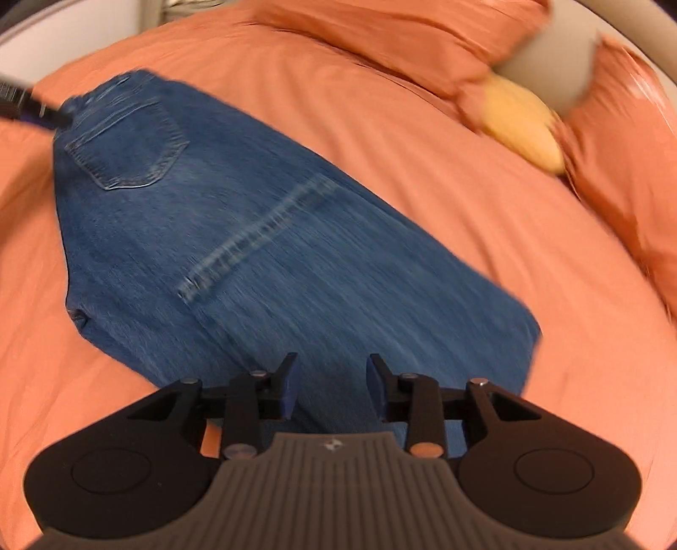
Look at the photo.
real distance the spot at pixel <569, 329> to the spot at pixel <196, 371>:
40.6 cm
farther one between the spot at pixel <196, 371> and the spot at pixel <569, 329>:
the spot at pixel <569, 329>
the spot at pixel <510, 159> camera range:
45.6 cm
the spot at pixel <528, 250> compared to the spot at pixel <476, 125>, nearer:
the spot at pixel <528, 250>
